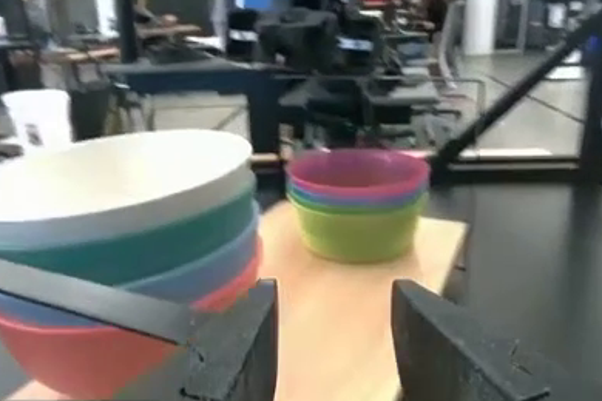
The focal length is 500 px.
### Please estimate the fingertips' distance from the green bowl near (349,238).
12.0in

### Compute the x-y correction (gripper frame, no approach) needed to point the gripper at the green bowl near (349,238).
right 1.5in, down 4.1in

